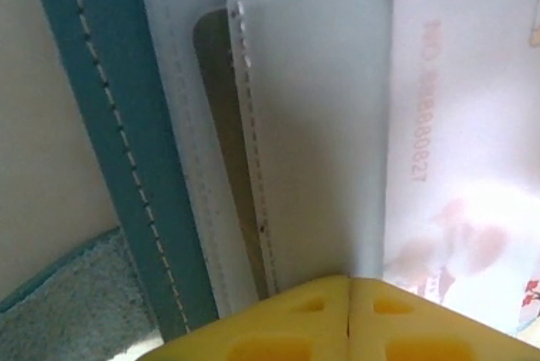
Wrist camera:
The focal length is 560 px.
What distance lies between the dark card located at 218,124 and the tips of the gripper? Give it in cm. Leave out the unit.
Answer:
4.4
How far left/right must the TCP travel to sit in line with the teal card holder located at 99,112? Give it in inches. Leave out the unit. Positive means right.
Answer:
-1.1
